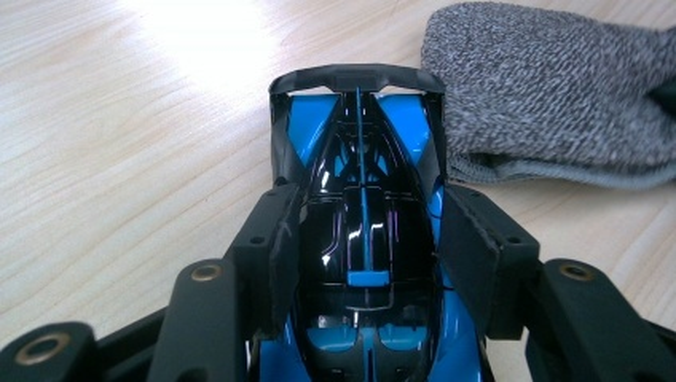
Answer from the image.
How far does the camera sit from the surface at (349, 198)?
~3.7 inches
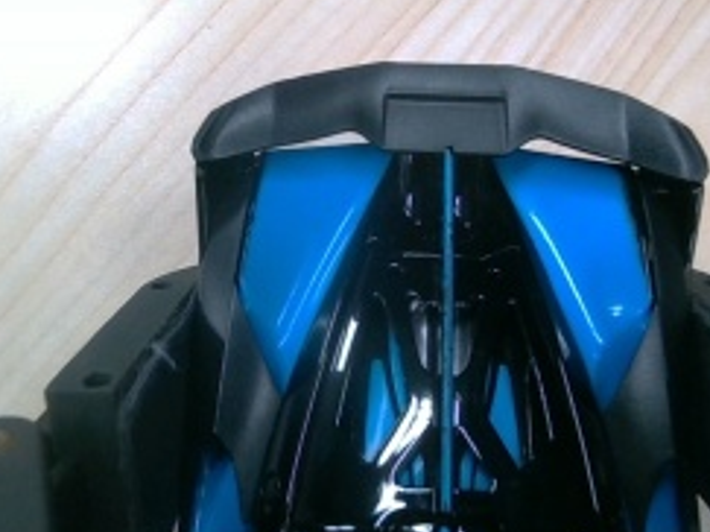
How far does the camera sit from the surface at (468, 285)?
~3.1 inches
